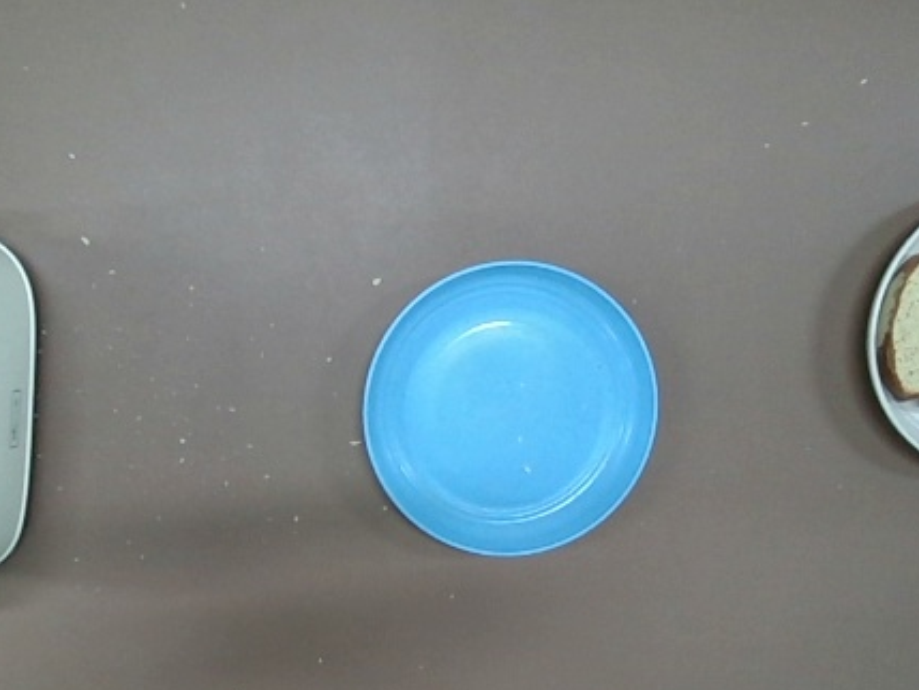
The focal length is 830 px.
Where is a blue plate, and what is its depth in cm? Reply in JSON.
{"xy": [513, 388], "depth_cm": 57.0}
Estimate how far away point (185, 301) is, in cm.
56.2
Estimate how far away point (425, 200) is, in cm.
55.7
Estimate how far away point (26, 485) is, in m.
0.564
